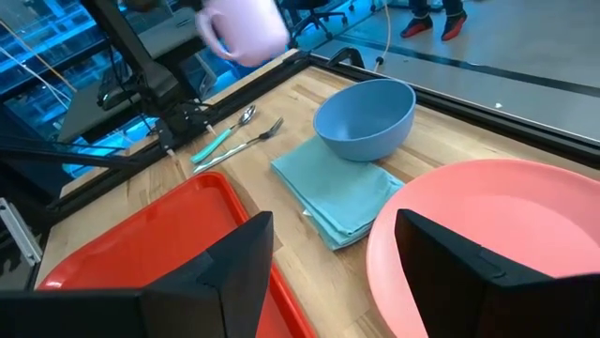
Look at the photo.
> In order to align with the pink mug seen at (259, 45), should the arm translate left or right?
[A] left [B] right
A
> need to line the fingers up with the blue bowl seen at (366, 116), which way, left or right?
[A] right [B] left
A
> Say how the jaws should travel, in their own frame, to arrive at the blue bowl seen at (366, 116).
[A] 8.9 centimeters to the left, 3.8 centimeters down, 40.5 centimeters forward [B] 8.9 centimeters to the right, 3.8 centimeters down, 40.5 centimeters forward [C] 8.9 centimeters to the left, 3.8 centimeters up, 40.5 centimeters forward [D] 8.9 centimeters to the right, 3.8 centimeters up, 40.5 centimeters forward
B
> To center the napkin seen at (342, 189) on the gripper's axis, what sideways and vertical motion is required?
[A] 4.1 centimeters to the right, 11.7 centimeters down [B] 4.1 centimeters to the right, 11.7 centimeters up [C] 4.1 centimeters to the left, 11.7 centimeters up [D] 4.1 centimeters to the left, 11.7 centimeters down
A
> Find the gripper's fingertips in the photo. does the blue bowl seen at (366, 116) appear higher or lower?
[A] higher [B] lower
A
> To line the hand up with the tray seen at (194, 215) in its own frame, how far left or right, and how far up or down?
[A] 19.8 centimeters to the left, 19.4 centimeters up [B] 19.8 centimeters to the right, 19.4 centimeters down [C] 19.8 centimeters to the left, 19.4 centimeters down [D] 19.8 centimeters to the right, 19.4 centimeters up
C
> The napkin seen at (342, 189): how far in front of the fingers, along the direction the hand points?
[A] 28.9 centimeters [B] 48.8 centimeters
A
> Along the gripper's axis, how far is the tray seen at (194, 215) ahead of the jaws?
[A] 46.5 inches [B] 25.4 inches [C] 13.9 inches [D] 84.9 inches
C
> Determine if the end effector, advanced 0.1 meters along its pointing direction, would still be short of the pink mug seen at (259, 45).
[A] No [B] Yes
B
